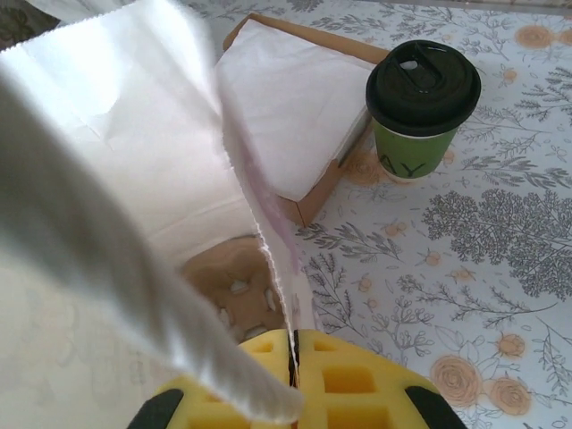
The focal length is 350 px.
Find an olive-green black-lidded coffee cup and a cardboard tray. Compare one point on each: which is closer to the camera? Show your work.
Olive-green black-lidded coffee cup: at (424, 89), depth ≈ 26.9 cm
Cardboard tray: at (300, 212), depth ≈ 34.5 cm
Depths: 26.9 < 34.5
Closer: olive-green black-lidded coffee cup
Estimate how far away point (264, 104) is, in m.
0.400
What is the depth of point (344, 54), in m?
0.409
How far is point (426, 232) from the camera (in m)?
0.345
